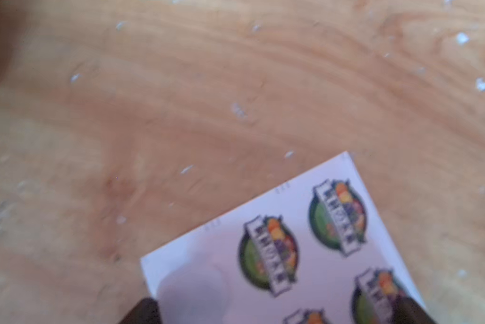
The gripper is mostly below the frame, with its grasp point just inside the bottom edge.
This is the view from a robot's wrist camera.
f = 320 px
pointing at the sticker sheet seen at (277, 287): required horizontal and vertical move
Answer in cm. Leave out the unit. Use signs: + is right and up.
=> (0.2, 0.4)
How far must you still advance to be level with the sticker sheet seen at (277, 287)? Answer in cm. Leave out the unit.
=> 0.6
